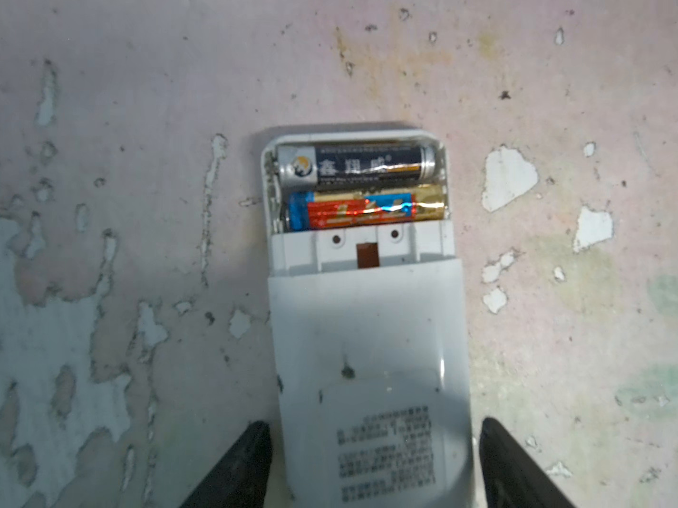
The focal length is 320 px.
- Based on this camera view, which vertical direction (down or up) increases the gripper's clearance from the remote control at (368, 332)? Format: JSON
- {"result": "down"}
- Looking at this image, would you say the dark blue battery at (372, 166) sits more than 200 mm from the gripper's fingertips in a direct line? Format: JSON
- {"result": false}
